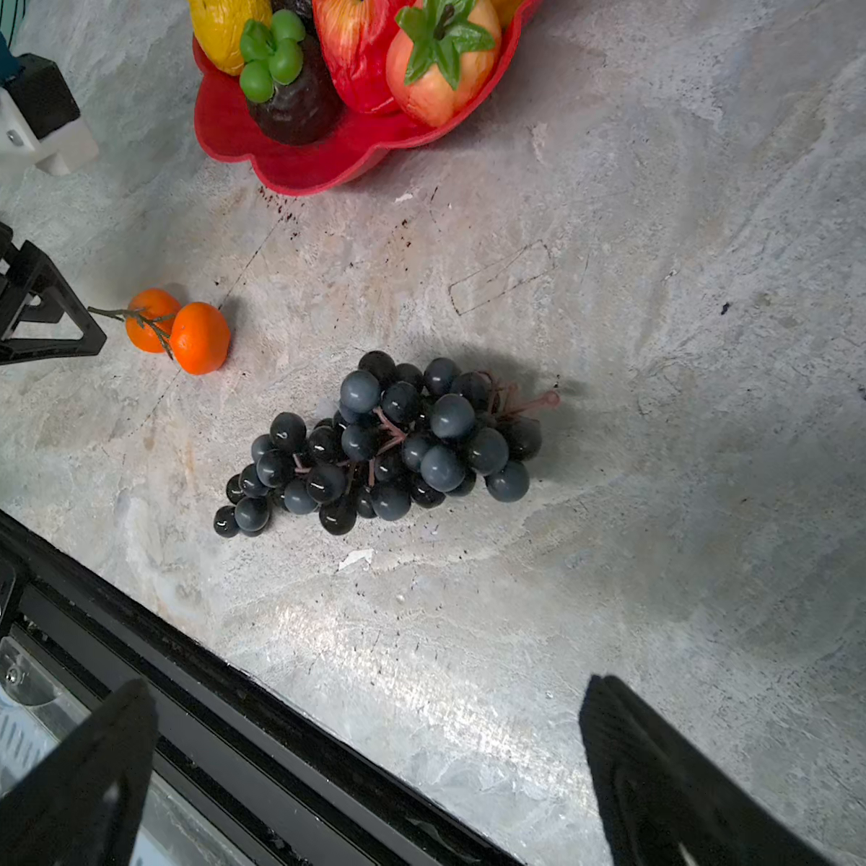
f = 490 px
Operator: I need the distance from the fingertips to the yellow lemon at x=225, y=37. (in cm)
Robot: 36.0cm
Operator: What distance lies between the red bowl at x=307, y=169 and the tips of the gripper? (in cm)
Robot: 28.8cm
